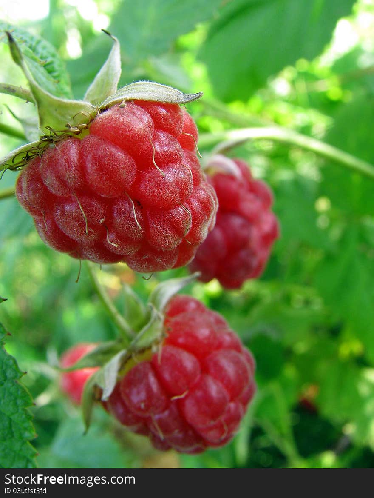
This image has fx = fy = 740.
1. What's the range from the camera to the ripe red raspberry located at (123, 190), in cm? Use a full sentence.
From the viewpoint of this photo, the ripe red raspberry located at (123, 190) is 7.2 cm away.
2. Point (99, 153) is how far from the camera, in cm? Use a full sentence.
Looking through the camera, point (99, 153) is about 7.1 cm away.
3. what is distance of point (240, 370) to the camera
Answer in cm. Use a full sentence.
Point (240, 370) appears at a camera distance of 9.4 cm.
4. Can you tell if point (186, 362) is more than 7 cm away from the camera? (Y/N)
Y.
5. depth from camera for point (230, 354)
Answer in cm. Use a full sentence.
Relative to the camera, point (230, 354) sits at a depth of 9.4 cm.
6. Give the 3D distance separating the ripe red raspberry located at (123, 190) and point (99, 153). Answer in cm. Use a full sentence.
Measured point to point, the ripe red raspberry located at (123, 190) and point (99, 153) are 0.4 cm apart.
